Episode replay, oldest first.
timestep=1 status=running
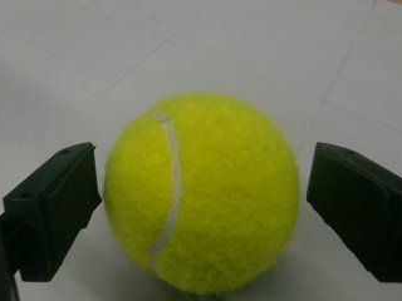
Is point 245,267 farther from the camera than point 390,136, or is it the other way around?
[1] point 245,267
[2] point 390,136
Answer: 2
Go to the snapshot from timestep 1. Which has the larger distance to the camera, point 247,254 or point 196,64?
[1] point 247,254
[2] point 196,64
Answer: 2
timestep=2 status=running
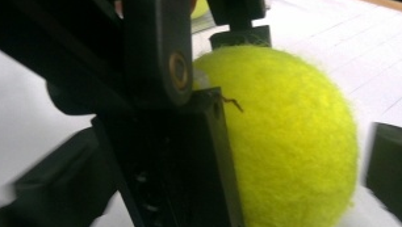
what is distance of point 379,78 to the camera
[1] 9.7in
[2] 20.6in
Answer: 1
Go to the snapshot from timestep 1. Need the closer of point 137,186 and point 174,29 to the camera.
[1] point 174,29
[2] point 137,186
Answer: 2
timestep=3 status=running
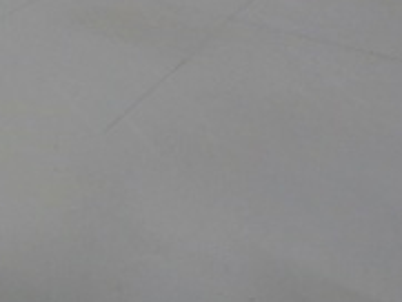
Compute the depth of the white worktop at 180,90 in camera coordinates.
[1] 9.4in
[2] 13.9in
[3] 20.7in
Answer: 1
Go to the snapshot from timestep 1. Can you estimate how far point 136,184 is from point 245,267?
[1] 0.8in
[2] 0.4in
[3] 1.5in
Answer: 3
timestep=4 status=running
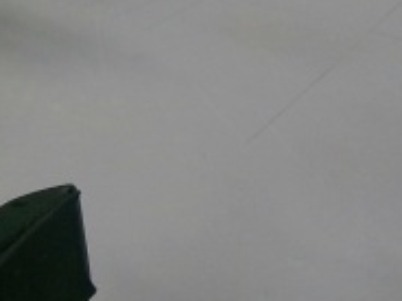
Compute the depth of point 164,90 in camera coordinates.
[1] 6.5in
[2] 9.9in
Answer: 2
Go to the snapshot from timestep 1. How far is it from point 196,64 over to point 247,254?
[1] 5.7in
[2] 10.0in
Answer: 1
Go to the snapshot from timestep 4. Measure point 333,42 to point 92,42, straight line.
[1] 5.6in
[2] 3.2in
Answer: 1
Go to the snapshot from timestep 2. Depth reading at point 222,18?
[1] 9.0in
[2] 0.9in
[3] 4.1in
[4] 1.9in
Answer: 3
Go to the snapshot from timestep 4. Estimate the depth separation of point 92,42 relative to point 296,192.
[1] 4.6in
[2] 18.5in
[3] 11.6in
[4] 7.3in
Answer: 1
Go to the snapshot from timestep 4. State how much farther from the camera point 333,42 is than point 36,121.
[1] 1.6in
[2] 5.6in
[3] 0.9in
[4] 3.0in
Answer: 1
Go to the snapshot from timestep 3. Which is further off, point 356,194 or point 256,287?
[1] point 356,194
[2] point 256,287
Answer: 1
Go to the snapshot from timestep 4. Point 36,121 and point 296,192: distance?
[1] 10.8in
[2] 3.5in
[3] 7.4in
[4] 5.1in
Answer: 4
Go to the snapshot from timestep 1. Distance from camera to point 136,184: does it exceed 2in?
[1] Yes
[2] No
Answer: 1
